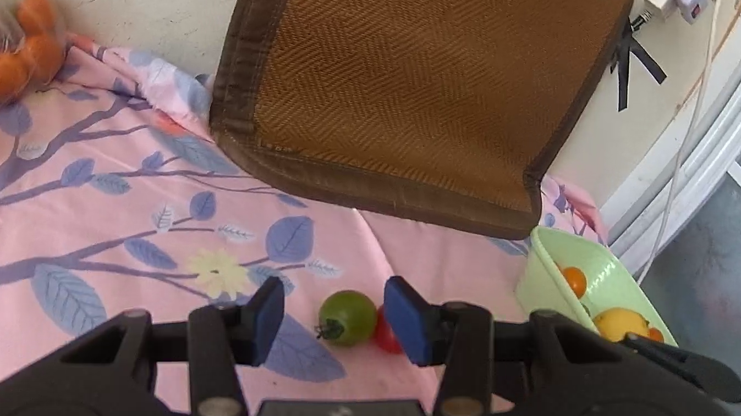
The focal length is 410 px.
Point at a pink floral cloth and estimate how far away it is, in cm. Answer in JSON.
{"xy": [71, 206], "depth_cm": 18.0}
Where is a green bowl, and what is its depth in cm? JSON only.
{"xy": [542, 288], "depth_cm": 28.1}
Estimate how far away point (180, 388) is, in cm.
14.1
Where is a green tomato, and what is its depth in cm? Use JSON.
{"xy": [346, 315], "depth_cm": 18.9}
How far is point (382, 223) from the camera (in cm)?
31.2
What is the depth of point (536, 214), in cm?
44.8
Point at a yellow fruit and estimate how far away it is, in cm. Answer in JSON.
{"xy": [615, 322], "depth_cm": 25.9}
